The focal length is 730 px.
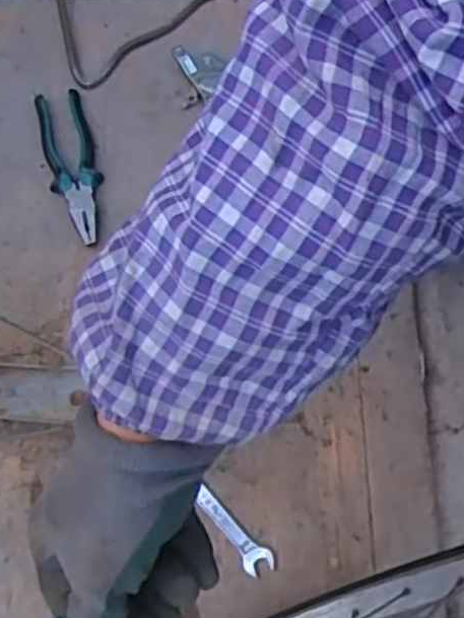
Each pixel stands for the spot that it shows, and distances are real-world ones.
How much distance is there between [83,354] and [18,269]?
1.697ft

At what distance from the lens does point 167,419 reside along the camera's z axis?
309mm

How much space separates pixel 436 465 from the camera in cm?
72.6

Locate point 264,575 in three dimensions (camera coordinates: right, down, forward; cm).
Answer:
(3.0, 24.8, 68.8)

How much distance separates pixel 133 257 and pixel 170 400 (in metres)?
0.063

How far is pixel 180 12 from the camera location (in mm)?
874

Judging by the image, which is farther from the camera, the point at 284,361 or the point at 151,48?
the point at 151,48

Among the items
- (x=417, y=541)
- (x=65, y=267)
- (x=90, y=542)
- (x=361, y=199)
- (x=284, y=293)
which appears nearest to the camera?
(x=361, y=199)

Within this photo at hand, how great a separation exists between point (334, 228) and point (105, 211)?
0.567 m

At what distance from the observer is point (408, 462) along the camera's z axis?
70.3 cm

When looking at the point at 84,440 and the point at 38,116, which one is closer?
the point at 84,440

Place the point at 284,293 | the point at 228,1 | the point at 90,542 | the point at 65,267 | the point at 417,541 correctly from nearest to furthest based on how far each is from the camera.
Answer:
1. the point at 284,293
2. the point at 90,542
3. the point at 417,541
4. the point at 65,267
5. the point at 228,1

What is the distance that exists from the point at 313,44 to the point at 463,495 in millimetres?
589

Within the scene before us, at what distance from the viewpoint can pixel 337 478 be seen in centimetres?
70.3

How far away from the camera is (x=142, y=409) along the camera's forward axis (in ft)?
0.996

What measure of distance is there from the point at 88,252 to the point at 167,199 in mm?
514

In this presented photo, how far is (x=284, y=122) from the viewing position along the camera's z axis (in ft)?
0.844

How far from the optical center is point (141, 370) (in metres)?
0.302

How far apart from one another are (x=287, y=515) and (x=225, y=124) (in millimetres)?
508

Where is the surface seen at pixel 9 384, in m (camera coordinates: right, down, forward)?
(-0.207, 0.070, 0.675)

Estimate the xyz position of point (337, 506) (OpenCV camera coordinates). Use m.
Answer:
(0.100, 0.187, 0.700)

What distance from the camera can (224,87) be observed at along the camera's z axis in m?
0.275

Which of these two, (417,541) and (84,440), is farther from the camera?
(417,541)
